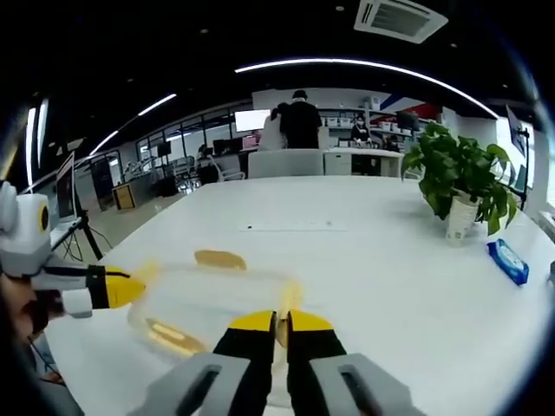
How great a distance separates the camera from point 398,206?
53.7cm

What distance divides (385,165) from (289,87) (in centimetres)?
258.5

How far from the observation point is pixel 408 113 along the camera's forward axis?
2.369 metres

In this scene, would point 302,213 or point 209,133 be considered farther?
point 209,133

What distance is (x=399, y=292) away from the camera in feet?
0.766

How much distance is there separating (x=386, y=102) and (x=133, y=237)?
4203 mm

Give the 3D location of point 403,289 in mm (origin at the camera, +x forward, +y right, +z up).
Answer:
(235, 206, -114)

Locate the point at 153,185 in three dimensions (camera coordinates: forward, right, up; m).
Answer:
(3.830, -3.251, 0.908)

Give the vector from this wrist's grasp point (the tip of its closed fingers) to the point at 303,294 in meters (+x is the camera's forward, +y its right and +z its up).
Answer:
(0.139, 0.027, -0.059)

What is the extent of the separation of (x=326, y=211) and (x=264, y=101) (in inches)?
150.87

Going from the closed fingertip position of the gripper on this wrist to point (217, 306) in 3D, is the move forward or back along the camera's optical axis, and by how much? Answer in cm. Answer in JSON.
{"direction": "forward", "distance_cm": 8.6}

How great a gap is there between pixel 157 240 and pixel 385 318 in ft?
1.919

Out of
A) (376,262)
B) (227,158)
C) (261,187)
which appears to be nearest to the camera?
(376,262)

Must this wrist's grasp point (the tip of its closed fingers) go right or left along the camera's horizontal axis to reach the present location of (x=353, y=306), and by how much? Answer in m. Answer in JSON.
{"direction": "right", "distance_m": 0.097}

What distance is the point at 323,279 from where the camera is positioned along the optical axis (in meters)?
0.292

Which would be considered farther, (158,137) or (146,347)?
(158,137)

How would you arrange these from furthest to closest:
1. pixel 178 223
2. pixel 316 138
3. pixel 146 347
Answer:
pixel 316 138 > pixel 178 223 > pixel 146 347

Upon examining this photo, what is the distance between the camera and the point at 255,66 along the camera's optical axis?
98.30 inches

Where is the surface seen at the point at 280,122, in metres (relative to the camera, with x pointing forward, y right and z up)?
(1.867, 0.015, 1.125)

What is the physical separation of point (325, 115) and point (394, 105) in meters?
1.524

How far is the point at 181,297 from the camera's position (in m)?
0.226

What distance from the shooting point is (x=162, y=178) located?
12.933ft

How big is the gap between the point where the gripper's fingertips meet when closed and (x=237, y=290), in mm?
137

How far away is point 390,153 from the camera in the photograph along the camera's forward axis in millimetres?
2143

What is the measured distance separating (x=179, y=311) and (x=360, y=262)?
0.318 meters

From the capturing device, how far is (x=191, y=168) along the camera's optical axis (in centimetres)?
410.6

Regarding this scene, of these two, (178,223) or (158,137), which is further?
(158,137)
